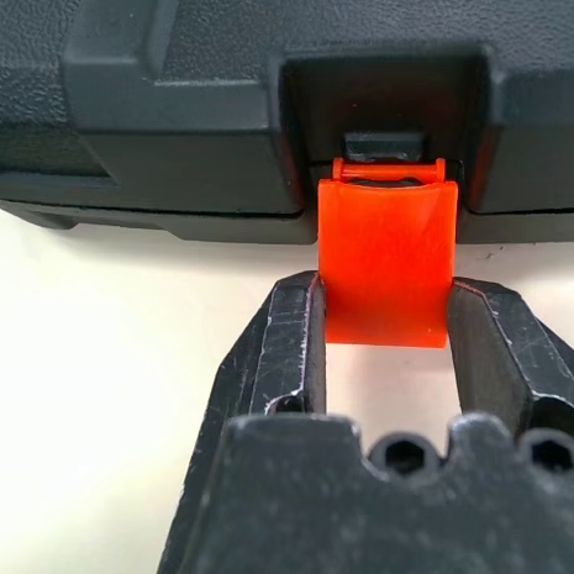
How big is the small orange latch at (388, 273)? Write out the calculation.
Actual span ~ 3.8 cm
Opposite edges: (388, 164), (388, 345)
Apparent span = 345 - 164 = 181 px
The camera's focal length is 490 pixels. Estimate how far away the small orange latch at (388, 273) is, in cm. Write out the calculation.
Depth = focal length * actual span / apparent span = 490 * 3.8 / 181 = 10.3 cm
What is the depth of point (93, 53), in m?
0.082
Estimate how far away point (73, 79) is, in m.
0.083
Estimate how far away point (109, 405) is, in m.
0.127
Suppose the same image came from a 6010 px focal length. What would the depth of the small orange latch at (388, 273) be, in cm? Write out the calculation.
Depth = focal length * actual span / apparent span = 6010 * 3.8 / 181 = 126.2 cm
